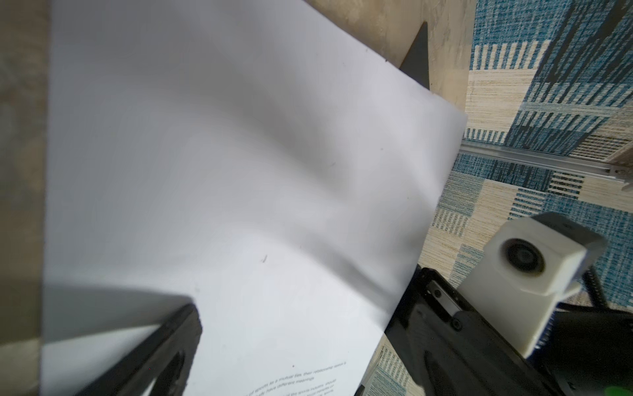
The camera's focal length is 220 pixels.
Is the paper near 251,157 higher or lower than the gripper's aim point in the wrist camera, and by what distance? (in cm) Answer in JSON. Count down as positive.
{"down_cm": -6.0}
Along the approach axis only, how far from the fingertips to the paper near 251,157? (in cm) Answer in JSON.
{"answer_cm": 2.1}
Lateral shift needed to align the end effector with the paper near 251,157? (in cm) Answer in JSON. Positive means right.
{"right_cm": -2.0}
